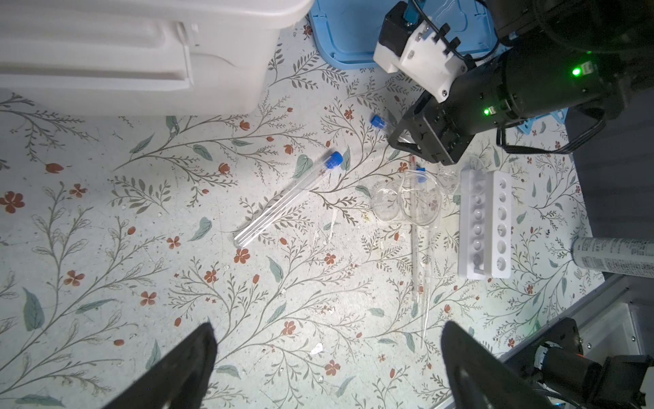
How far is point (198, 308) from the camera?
0.790 feet

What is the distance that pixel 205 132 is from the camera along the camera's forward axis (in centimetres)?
25.5

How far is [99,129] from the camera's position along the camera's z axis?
0.23 m

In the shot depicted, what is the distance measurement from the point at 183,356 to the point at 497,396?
0.314 ft

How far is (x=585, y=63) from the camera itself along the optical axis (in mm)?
147

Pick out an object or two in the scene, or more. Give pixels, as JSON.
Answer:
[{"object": "beakers", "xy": [420, 197]}]

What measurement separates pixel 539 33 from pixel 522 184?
12.92 inches

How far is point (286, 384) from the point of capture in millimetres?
263

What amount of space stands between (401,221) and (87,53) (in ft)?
1.06

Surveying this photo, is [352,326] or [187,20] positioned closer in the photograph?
[187,20]

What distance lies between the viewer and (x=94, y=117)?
0.736ft

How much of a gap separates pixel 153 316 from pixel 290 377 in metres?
0.16

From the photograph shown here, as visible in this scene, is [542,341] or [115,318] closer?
[115,318]

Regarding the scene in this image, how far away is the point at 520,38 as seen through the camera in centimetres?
17.8

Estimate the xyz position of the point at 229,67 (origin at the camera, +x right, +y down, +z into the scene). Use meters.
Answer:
(-0.073, -0.094, 0.169)

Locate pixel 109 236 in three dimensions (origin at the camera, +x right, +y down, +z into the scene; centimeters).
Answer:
(-21.1, 2.8, 22.1)

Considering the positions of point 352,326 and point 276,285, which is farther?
point 352,326

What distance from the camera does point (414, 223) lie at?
33.4cm
